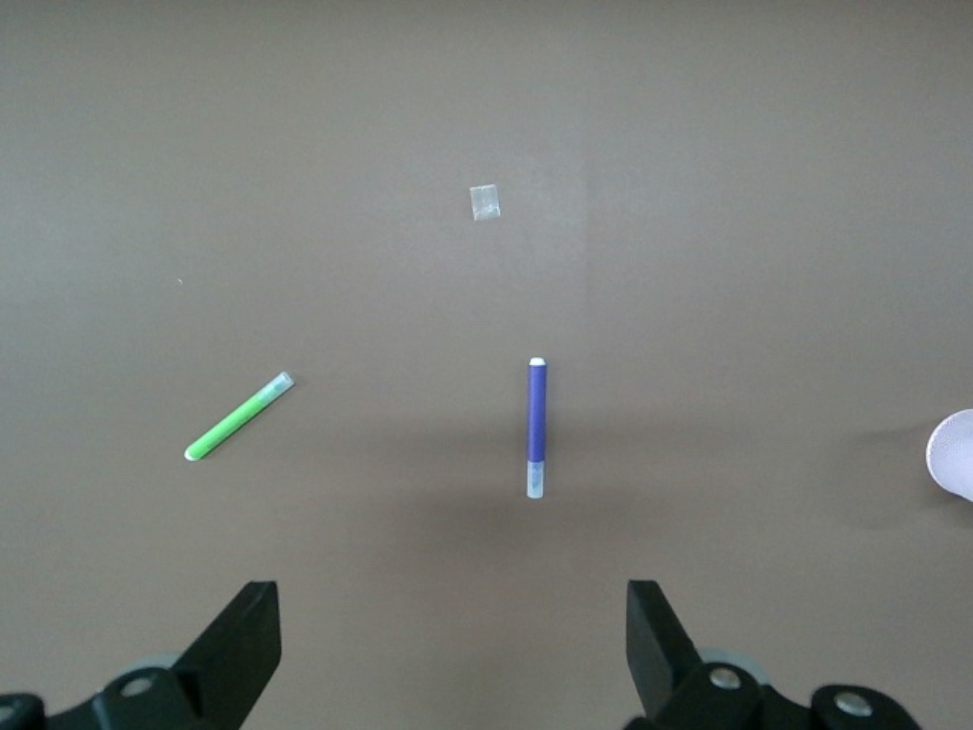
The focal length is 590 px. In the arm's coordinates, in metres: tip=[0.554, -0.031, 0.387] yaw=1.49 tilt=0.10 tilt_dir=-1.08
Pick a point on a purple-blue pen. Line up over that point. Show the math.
Purple-blue pen: pixel (538, 368)
Spot straight below the gripper: (515, 378)
Error right in the picture ≈ 0.021 m
Error up in the picture ≈ 0.010 m
Picture right, in the arm's axes = (cos(yaw), sin(yaw)) = (cos(1.49), sin(1.49)) = (0.081, 0.997)
Picture up, in the arm's axes = (-sin(yaw), cos(yaw)) = (-0.997, 0.081)
Move = error right × picture right + error up × picture up = 0.021 × (0.081, 0.997) + 0.010 × (-0.997, 0.081) = (-0.008, 0.022) m
New position = tip + move = (0.554, -0.031) + (-0.008, 0.022) = (0.546, -0.009) m
Distance to move = √((-0.008)² + 0.022²) = 0.023 m
Lined up to begin with (within 0.02 m)? 0.023 ≥ 0.02, so no
